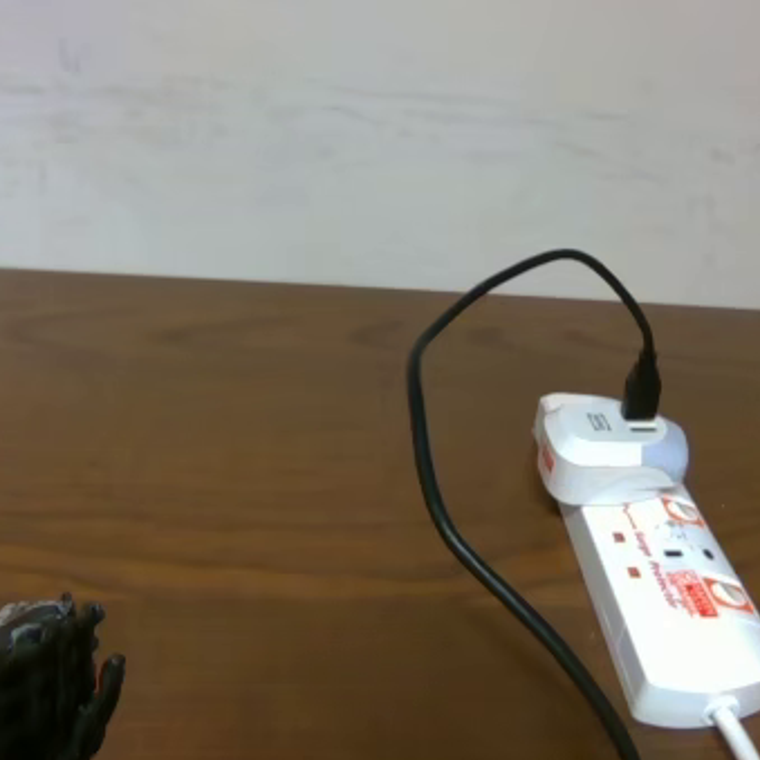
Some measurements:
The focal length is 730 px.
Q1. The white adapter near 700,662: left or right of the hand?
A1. right

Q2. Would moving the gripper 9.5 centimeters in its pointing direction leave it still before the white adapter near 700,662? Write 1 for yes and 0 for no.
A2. 1

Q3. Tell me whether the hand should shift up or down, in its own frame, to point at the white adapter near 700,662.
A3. down

